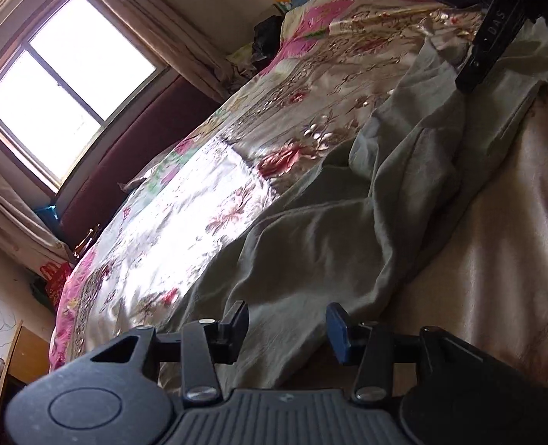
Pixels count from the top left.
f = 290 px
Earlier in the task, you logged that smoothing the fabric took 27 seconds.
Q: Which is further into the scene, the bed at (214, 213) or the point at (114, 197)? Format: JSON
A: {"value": "point at (114, 197)"}
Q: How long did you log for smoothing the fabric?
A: 27 seconds
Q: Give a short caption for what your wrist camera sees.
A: Garment spread on floral bedding
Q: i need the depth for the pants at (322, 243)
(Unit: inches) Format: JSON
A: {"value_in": 8.6}
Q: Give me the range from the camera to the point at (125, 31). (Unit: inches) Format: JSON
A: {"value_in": 72.0}
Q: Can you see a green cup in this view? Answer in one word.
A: No
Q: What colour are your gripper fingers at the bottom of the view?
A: Your gripper fingers are black.
